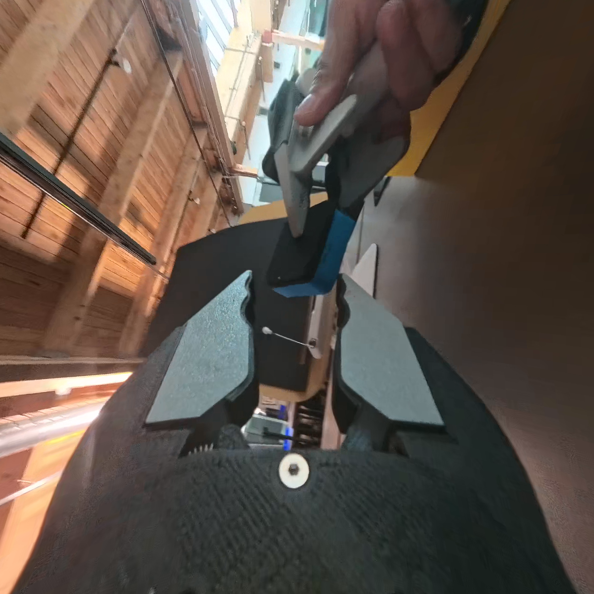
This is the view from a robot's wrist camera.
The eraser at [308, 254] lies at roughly 0.13 m from the camera.
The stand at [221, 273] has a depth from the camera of 0.49 m.
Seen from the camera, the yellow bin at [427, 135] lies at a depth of 0.28 m.
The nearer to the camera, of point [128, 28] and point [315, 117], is point [315, 117].
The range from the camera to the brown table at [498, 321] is 0.15 m.
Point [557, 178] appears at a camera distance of 0.13 m.
